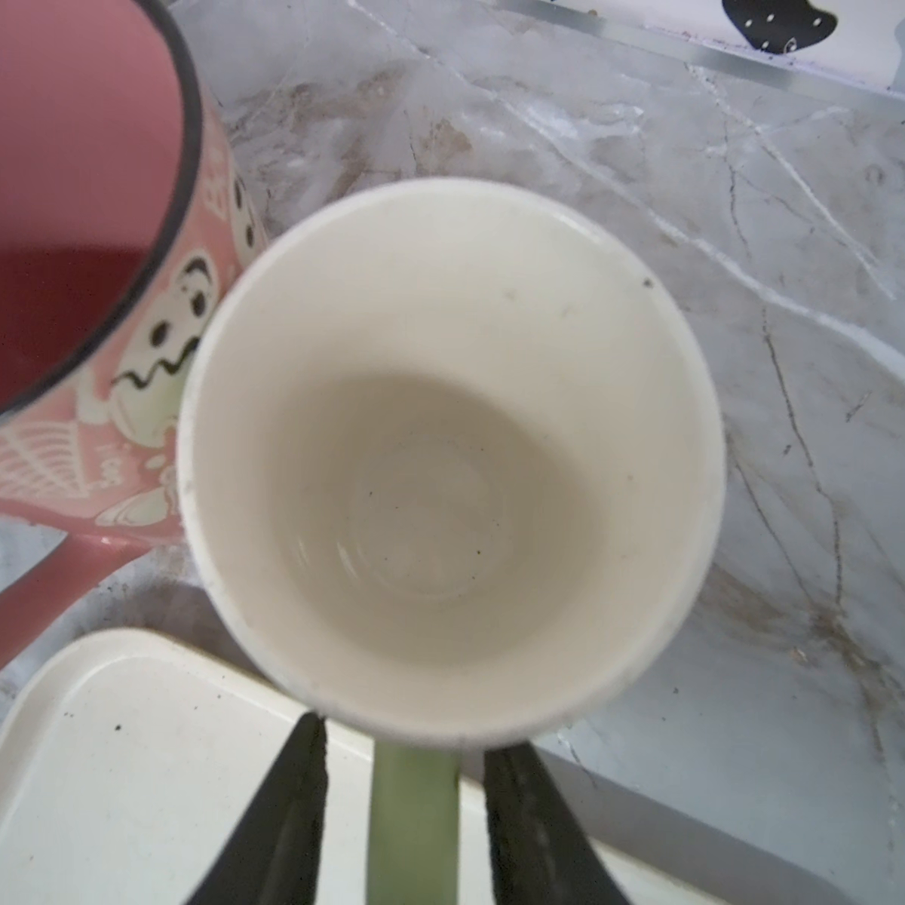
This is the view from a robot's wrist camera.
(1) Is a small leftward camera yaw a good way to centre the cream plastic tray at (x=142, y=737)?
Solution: yes
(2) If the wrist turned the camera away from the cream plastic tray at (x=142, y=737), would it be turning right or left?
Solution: right
